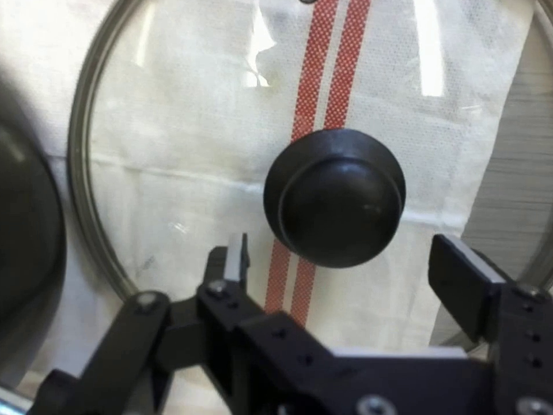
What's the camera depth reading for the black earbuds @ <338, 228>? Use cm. The camera can't see the black earbuds from here.
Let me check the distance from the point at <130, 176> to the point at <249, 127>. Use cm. About 6.6 cm apart.
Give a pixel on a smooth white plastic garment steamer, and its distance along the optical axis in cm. This image doesn't seem to have a smooth white plastic garment steamer in it.
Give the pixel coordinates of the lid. <342, 202>
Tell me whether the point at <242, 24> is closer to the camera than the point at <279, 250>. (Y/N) Y
